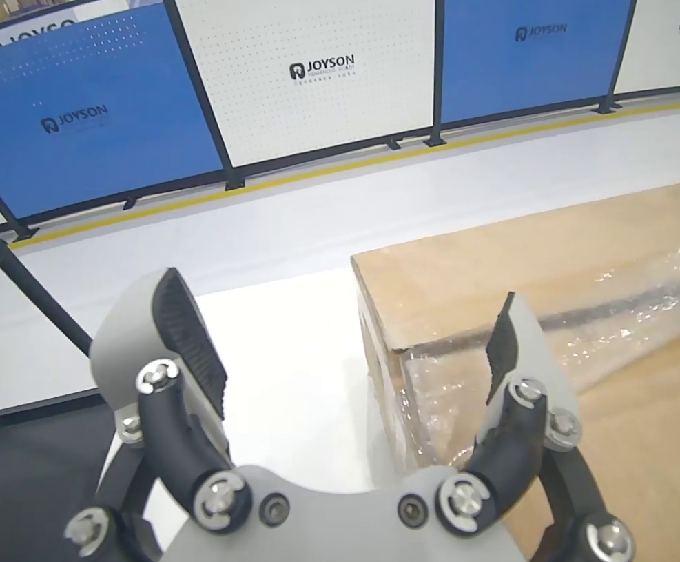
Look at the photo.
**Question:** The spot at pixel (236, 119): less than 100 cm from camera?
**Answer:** No

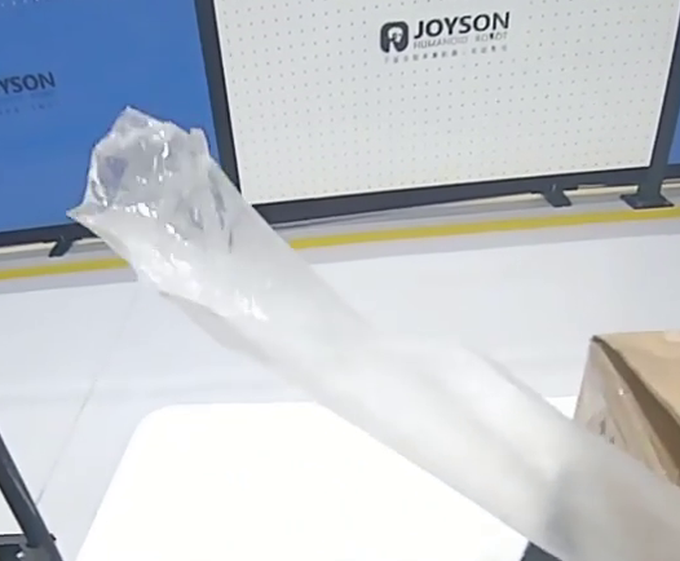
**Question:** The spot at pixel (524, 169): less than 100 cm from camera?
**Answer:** No

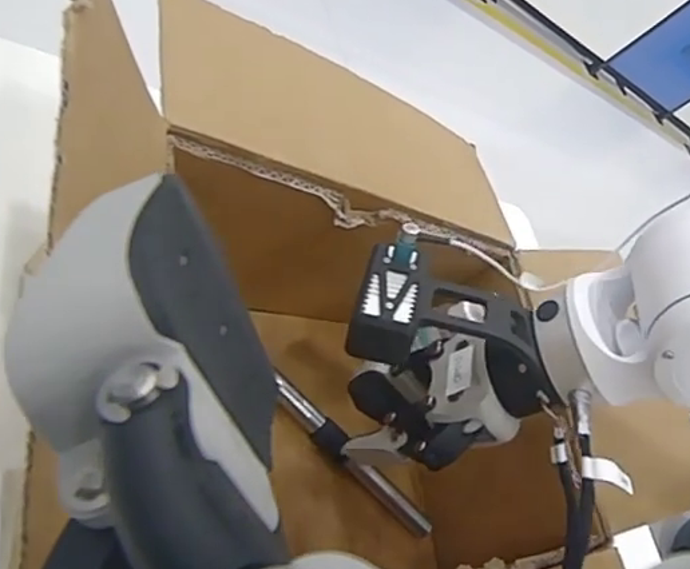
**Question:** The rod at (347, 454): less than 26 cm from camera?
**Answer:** No

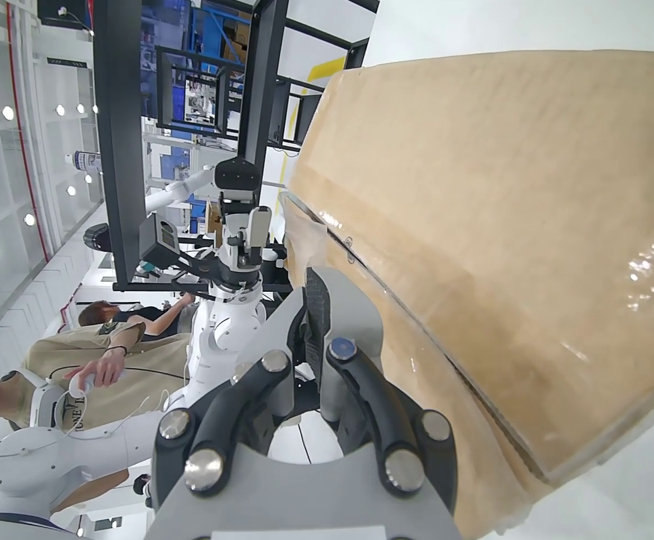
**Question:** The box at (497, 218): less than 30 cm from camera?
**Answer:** Yes

